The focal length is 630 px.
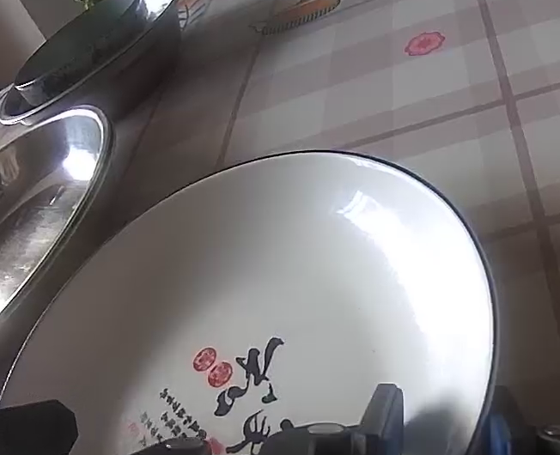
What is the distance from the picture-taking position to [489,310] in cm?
13.2

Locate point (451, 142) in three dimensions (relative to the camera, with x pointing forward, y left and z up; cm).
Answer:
(25.3, -6.9, 3.5)

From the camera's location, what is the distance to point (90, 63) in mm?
409

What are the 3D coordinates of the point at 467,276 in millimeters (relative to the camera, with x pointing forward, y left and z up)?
(148, -44, -12)

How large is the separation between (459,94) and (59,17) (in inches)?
74.43

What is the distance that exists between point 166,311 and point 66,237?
8.2 centimetres

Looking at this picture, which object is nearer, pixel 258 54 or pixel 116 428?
pixel 116 428

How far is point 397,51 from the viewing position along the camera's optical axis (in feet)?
1.06

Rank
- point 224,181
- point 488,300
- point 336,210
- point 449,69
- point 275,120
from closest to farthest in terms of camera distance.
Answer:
1. point 488,300
2. point 336,210
3. point 224,181
4. point 449,69
5. point 275,120

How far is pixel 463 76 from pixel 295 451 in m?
0.23

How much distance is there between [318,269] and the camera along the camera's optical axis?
199mm

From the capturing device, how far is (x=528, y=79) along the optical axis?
0.851 feet

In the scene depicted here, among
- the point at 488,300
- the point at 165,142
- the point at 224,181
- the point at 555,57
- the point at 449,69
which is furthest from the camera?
the point at 165,142

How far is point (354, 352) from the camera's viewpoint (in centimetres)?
17.7

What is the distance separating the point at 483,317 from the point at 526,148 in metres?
0.12

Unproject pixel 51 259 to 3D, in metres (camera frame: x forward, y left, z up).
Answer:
(0.271, 0.102, -0.013)

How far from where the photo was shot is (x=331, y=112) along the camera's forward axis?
311 millimetres

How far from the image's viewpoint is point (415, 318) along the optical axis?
0.539 feet

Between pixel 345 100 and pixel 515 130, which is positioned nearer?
pixel 515 130

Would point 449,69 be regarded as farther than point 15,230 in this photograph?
No

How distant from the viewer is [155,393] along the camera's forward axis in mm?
207

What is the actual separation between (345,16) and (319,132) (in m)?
0.12

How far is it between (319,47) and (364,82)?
0.216ft
